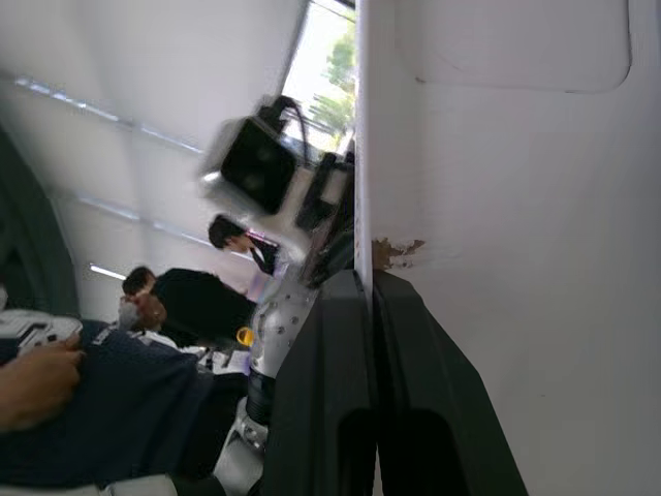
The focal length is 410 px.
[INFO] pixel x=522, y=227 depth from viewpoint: 11.9 centimetres.
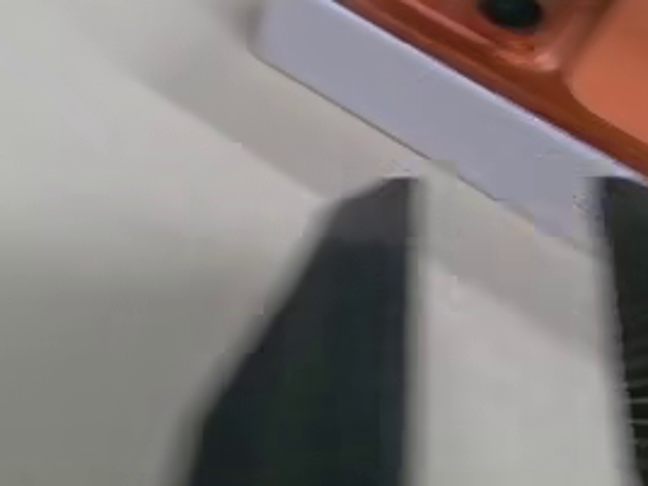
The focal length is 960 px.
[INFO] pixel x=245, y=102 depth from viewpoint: 17.3 centimetres.
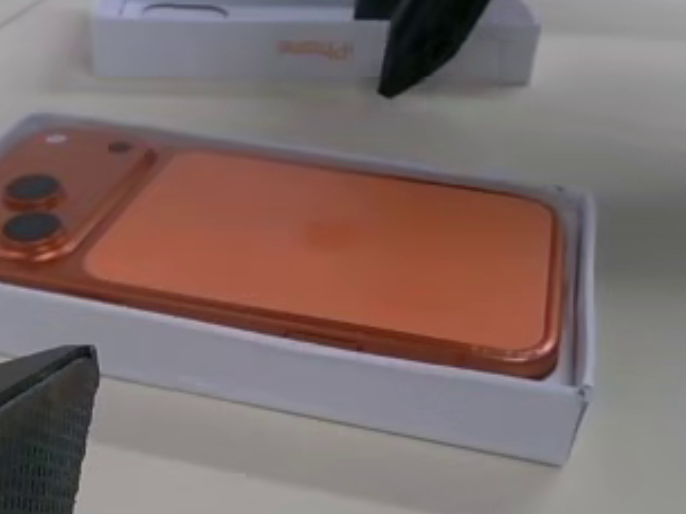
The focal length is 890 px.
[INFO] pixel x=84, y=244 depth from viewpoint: 21.2 centimetres.
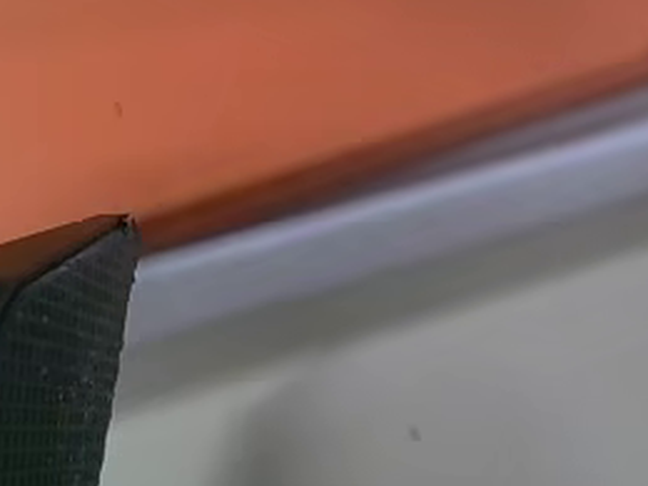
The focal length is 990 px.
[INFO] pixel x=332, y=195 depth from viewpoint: 12.9 centimetres.
